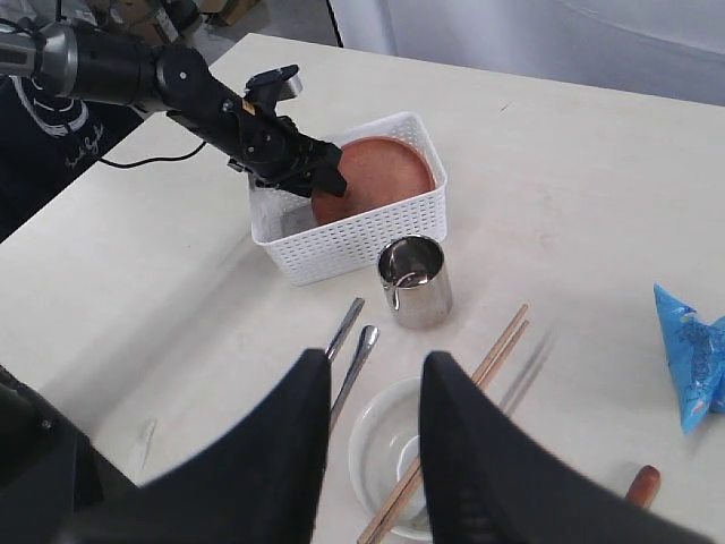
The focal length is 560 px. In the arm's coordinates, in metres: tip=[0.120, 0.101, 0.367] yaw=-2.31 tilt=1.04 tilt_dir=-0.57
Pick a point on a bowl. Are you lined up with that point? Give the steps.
Bowl: pixel (384, 455)
Where the gripper would land if lowered straight down: below the picture
Gap right in the picture ≈ -0.074 m
Gap up in the picture ≈ 0.108 m
Picture right, in the arm's axes = (cos(yaw), sin(yaw)) = (cos(-2.31), sin(-2.31)) = (-0.674, -0.739)
Picture up, in the arm's axes = (-sin(yaw), cos(yaw)) = (0.739, -0.674)
Move = gap right × picture right + gap up × picture up = -0.074 × (-0.674, -0.739) + 0.108 × (0.739, -0.674) = (0.130, -0.018) m
Target = tip + move = (0.120, 0.101) + (0.130, -0.018) = (0.250, 0.083) m
Distance to move = √(0.130² + (-0.018)²) = 0.131 m
Lined up (within 0.02 m)? 0.131 ≥ 0.02, so no
